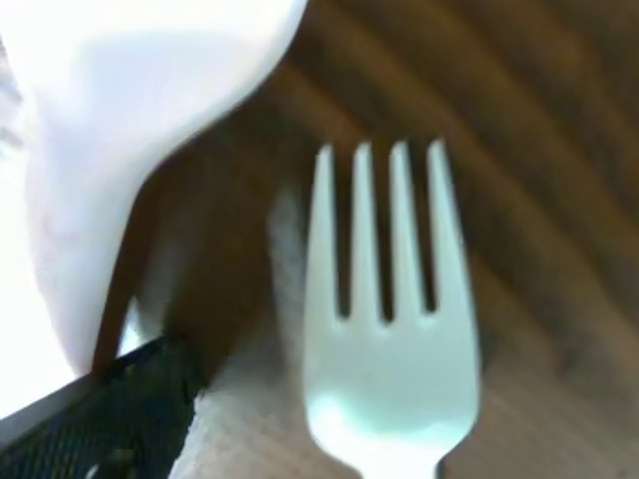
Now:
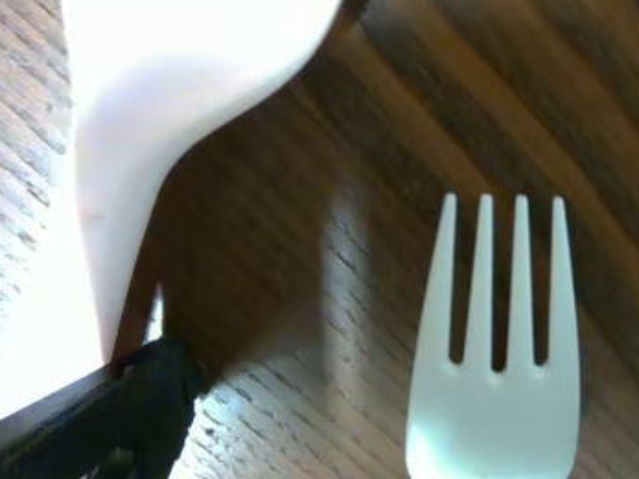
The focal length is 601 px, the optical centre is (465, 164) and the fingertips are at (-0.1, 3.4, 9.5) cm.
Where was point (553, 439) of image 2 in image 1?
[450, 388]
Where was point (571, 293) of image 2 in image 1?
[456, 238]
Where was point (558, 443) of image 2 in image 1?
[456, 392]
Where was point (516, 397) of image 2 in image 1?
[409, 348]
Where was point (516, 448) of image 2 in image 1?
[415, 401]
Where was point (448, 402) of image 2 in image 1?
[343, 361]
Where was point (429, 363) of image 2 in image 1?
[318, 323]
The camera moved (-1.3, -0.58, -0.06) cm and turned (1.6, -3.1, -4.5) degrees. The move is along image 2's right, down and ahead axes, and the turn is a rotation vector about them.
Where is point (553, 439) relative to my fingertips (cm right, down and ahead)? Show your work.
Same point in image 1: (450, 388)
Lens distortion: small
Corrected for the turn = (450, 388) rotated by (-1.6, 3.1, 4.5) degrees = (464, 407)
Parallax in x = 464 − 553 = -89 px
Pixels from centre = 464 − 465 = -1 px
Depth = (focal length × move right − pixels from centre × move ahead) / parallax = (601 × (-1.3) − (-1) × (-0.06)) / (-89) = (-781.3 − 0.06) / (-89) = -781.36 / (-89) = 8.8 cm
Right of the camera = (x − centre x) × depth / focal length = (553 − 465) × 8.8 / 601 = 1.3 cm
Down from the camera = (y − centre y) × depth / focal length = (439 − 164) × 8.8 / 601 = 4.0 cm
From the fingertips = (right, down, depth) − fingertips = (1.3, 4.0, 8.8) − (-0.1, 3.4, 9.5) = (1.4, 0.6, -0.7) cm
Between the fingers? yes
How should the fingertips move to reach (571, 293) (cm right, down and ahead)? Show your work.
Same point in image 1: (456, 238)
Lens distortion: small
Corrected for the turn = (456, 238) rotated by (-1.6, 3.1, 4.5) degrees = (482, 255)
Parallax in x = 482 − 571 = -89 px
Pixels from centre = 482 − 465 = 17 px
Depth = (focal length × move right − pixels from centre × move ahead) / parallax = (601 × (-1.3) − 17 × (-0.06)) / (-89) = (-781.3 − (-1.02)) / (-89) = -780.28 / (-89) = 8.8 cm
Right of the camera = (x − centre x) × depth / focal length = (571 − 465) × 8.8 / 601 = 1.6 cm
Down from the camera = (y − centre y) × depth / focal length = (293 − 164) × 8.8 / 601 = 1.9 cm
From the fingertips = (right, down, depth) − fingertips = (1.6, 1.9, 8.8) − (-0.1, 3.4, 9.5) = (1.7, -1.5, -0.7) cm
Between the fingers? maybe
